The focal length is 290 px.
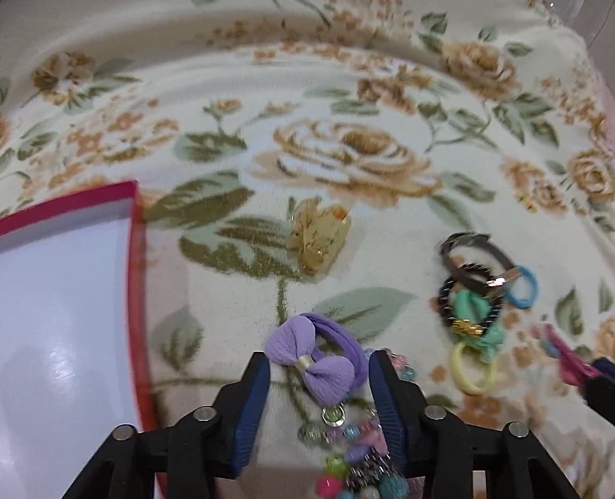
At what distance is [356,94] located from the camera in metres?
0.31

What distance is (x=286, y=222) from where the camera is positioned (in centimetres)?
19.0

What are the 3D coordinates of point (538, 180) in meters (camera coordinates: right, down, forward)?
(0.335, -0.117, 0.315)

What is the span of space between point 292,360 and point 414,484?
0.301 feet

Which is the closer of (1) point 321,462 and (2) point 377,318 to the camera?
(1) point 321,462

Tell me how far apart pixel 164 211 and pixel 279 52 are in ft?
0.95

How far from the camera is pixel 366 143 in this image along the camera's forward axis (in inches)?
9.85

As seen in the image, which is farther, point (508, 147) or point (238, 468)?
point (508, 147)

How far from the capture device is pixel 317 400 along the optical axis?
129 mm

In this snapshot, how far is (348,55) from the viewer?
1.156 feet

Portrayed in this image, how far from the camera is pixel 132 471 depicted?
4.7 cm

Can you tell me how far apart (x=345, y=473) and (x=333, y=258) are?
0.12m

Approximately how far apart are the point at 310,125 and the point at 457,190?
14.9 cm

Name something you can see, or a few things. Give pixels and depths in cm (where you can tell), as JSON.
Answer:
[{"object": "lilac bow hair tie", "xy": [310, 358]}, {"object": "shallow red-rimmed box", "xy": [133, 228], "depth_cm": 14.1}]

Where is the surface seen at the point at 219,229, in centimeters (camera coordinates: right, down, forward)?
(-5.7, -1.4, 18.2)

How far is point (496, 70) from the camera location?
0.38 metres

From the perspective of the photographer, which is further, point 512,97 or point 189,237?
point 512,97

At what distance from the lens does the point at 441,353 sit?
0.15 meters
